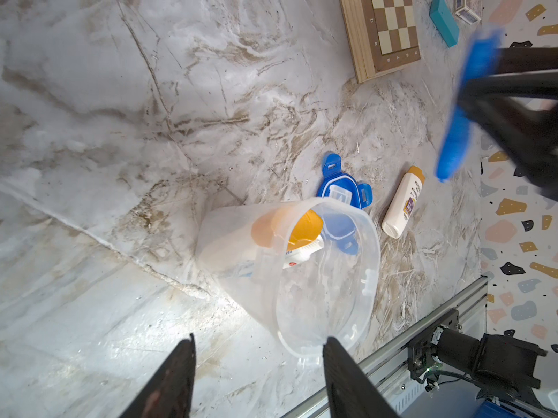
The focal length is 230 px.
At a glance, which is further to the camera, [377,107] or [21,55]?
[377,107]

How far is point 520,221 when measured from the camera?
623mm

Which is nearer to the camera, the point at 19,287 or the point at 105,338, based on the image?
the point at 19,287

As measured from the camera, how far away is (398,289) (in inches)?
16.76

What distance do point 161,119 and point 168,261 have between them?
11.7cm

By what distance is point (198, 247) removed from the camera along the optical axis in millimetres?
211

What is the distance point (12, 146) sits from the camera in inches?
5.68

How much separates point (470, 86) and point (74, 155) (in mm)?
279

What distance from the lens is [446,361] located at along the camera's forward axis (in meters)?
0.457

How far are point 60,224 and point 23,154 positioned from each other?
4.9cm

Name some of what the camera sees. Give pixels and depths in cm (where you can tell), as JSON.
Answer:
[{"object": "clear tub", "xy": [292, 289]}, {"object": "orange-capped bottle", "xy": [404, 203], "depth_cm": 38.6}, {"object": "blue four-tab lid", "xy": [338, 181], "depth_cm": 32.2}, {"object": "blue toothbrush", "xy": [455, 133], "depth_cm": 19.6}]

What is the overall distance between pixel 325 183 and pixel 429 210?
297 millimetres

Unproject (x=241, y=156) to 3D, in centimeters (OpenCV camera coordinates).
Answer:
(-4.0, -5.1, 24.5)

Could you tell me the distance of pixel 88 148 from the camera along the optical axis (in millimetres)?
168

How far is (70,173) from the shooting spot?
0.162 m

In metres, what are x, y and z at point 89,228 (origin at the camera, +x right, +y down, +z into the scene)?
(-0.146, 0.014, 0.168)

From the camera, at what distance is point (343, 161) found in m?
0.338

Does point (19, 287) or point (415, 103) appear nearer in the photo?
point (19, 287)
